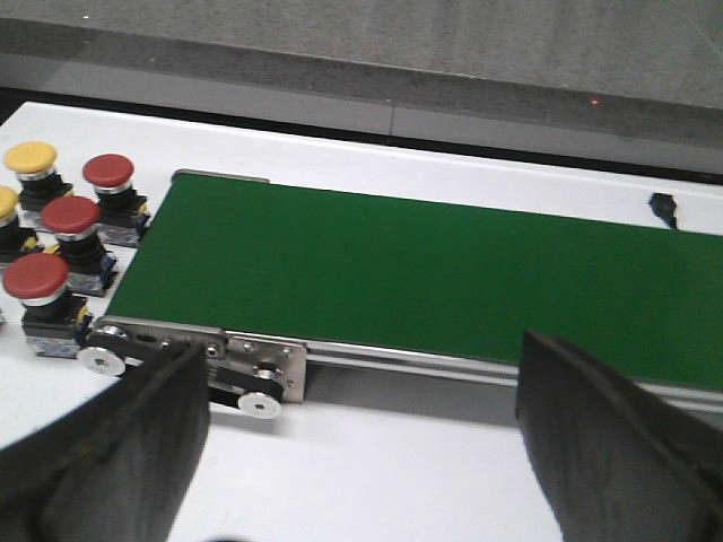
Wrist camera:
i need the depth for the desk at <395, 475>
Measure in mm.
360 millimeters
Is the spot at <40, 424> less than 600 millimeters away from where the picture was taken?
yes
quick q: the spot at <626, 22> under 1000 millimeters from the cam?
yes
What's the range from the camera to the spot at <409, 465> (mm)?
366 millimeters
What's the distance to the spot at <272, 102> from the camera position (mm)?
608 millimeters
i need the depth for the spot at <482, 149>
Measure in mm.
629 millimeters
